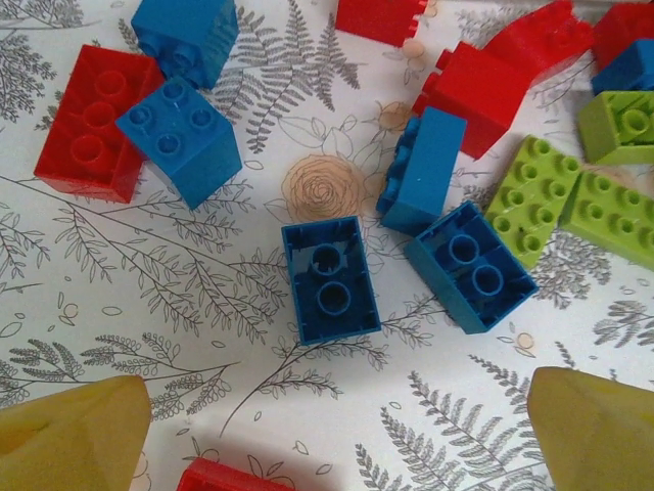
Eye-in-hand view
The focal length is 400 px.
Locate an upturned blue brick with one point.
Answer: (x=329, y=278)
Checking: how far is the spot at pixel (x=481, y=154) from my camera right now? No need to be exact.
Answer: approximately 199 mm
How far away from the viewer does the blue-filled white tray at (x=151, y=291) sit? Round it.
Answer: no blue-filled white tray in this image
